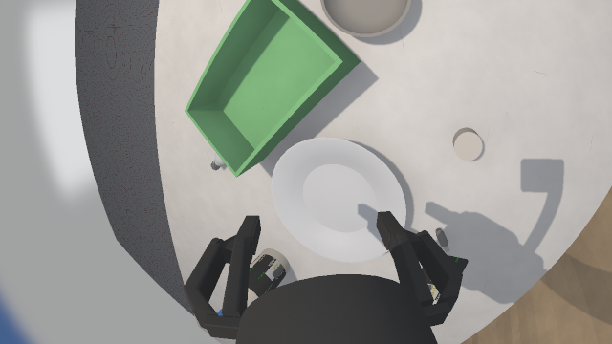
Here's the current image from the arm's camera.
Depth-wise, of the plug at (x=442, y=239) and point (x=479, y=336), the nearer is the plug at (x=442, y=239).
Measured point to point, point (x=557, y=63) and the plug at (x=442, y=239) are 8.6in apart.
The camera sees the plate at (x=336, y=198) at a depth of 11.6in.
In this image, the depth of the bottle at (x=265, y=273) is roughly 13.9in.
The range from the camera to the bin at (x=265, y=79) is 10.7in.
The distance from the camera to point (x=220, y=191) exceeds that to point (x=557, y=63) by 10.5in.
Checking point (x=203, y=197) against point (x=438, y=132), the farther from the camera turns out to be point (x=203, y=197).
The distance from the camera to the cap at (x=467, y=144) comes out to 7.6in.
